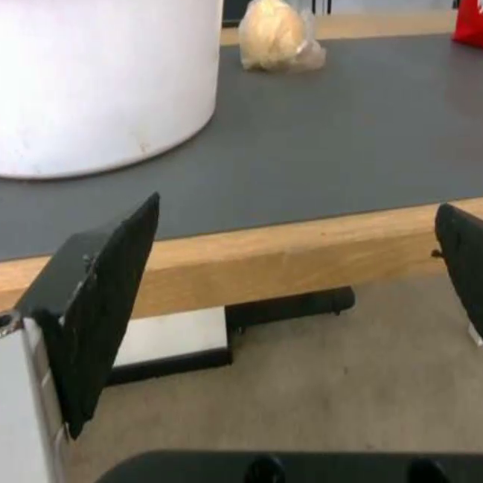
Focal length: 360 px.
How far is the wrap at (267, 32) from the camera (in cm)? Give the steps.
True size ≈ 8.8 cm
Opposite edges: (237, 32), (314, 32)
Size in the image = 314 − 237 = 77 px
Distance = focal length × true size ÷ size in the image = 360 × 8.8 ÷ 77 = 41.1 cm
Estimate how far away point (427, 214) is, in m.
0.209
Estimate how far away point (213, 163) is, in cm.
25.5
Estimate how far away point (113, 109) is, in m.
0.226
